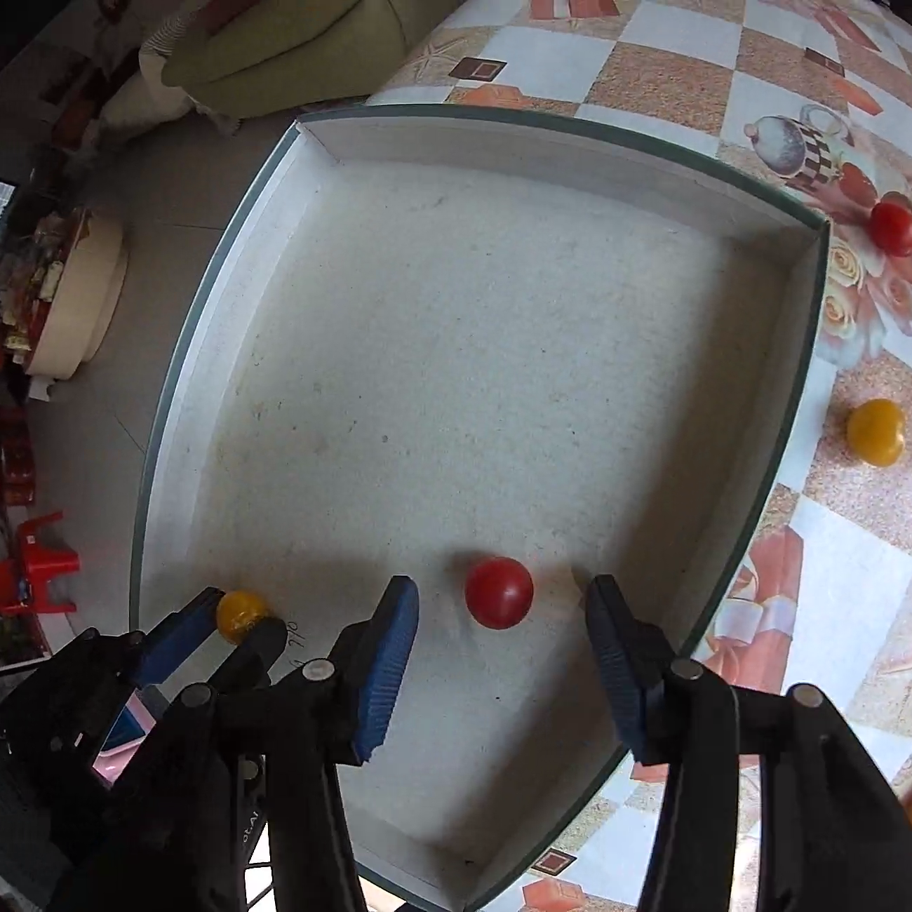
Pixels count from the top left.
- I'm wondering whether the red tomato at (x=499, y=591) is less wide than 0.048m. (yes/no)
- yes
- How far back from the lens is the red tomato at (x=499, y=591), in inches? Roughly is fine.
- 5in
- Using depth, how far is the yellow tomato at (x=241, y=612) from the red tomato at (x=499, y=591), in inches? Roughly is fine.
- 4in
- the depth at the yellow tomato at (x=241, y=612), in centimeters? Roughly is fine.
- 14cm
